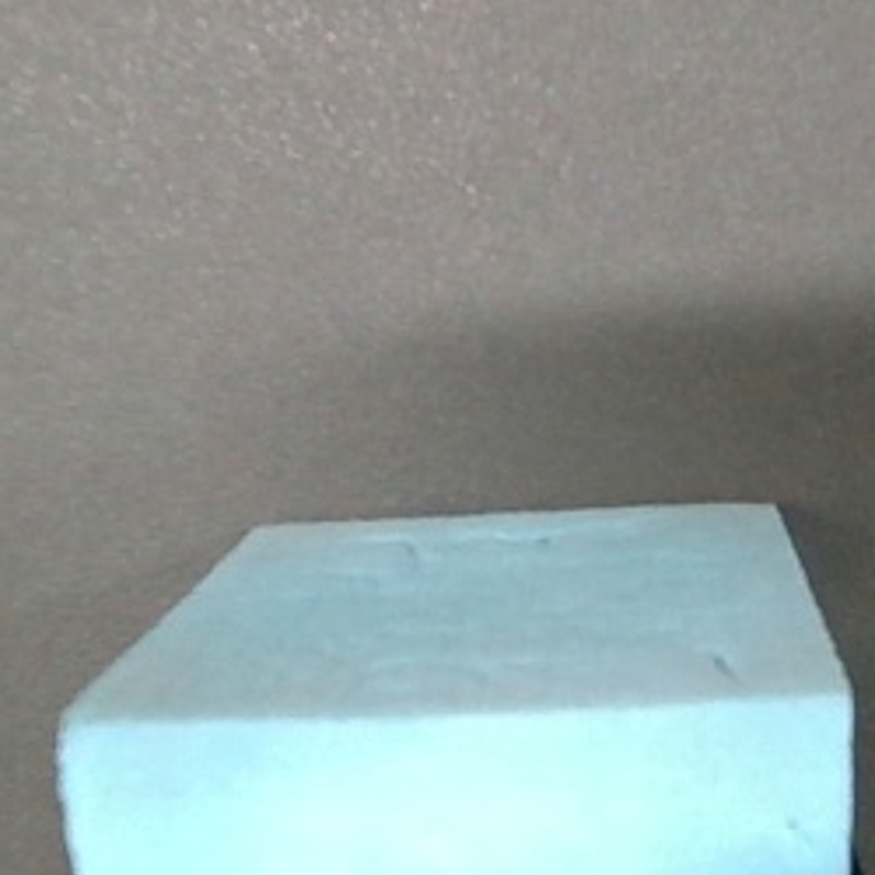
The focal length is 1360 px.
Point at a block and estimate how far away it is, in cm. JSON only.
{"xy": [435, 785], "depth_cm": 10.3}
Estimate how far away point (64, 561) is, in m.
0.16
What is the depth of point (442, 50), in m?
0.15
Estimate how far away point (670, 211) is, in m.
0.15
